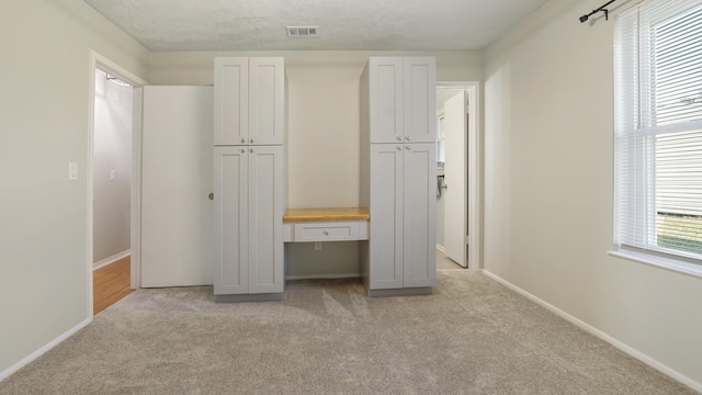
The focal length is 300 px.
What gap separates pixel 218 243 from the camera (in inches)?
103

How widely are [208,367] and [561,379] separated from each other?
6.31 ft

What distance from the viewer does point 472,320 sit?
2.28 metres

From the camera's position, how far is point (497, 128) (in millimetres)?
3084

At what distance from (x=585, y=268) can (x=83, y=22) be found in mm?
4053

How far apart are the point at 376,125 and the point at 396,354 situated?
5.97 feet

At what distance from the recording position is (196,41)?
2965mm

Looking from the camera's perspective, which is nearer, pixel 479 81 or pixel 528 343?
pixel 528 343

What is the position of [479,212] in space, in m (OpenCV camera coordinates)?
(1.45, 0.17, 3.39)

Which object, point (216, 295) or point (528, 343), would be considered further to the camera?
point (216, 295)

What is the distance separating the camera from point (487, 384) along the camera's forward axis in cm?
156

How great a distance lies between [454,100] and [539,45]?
1.29 metres

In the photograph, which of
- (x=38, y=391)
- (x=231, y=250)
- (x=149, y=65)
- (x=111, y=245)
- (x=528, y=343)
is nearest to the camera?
(x=38, y=391)

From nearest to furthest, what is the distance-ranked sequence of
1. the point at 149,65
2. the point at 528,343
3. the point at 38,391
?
the point at 38,391, the point at 528,343, the point at 149,65

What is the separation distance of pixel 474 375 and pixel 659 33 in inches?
85.3

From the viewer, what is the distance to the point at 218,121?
2611 millimetres

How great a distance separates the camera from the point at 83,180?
2.23 m

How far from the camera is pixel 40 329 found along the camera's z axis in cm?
187

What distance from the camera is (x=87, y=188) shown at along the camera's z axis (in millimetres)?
2266

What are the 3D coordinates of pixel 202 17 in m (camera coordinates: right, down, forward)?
(-1.25, -1.52, 2.54)

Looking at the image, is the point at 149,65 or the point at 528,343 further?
the point at 149,65

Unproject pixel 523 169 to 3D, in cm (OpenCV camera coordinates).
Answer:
(156, -25, 272)

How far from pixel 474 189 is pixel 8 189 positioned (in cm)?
372
